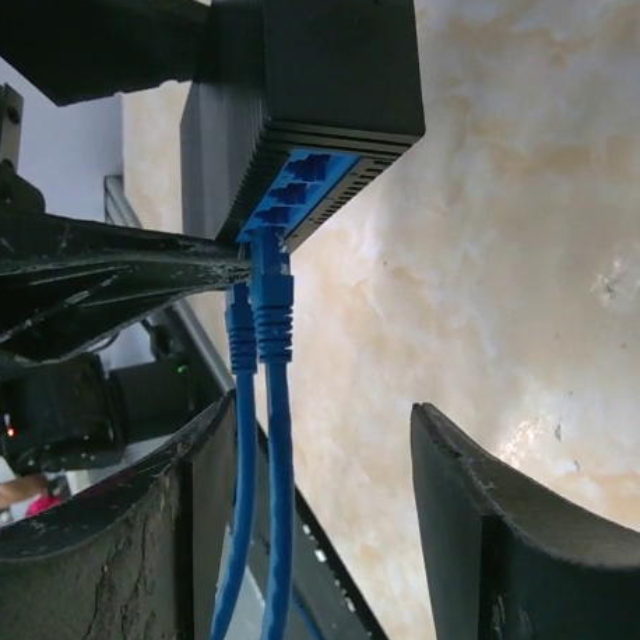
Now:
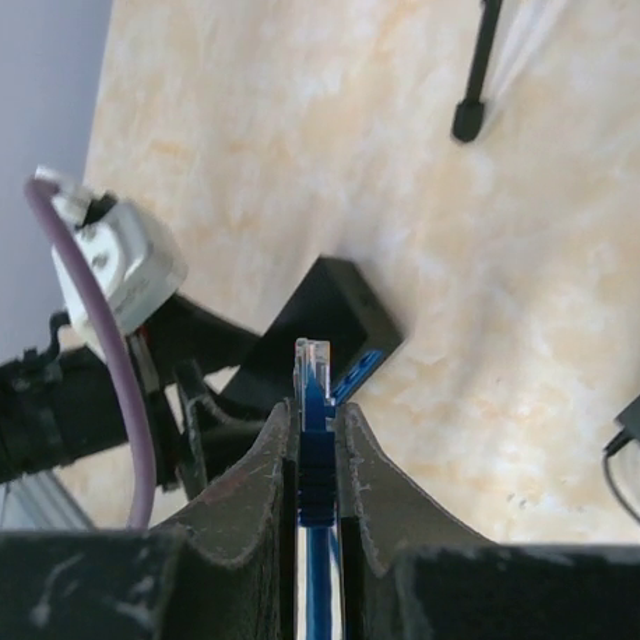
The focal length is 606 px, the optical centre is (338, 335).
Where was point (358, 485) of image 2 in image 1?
on the gripper
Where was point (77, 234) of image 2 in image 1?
moved
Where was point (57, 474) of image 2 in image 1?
[139, 215]
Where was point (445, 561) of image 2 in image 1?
on the gripper
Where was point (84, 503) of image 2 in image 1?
hidden
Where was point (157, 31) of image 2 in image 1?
out of view
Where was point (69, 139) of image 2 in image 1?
out of view
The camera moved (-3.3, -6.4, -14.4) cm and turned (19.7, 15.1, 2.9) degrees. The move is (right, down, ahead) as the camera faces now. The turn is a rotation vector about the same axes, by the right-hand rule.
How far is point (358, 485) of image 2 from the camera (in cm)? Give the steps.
In image 1: it moves with the camera, so can't triangulate
Depth ≈ 9.2 cm
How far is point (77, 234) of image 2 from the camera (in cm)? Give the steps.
In image 1: it moved, so can't triangulate
Depth ≈ 24.9 cm
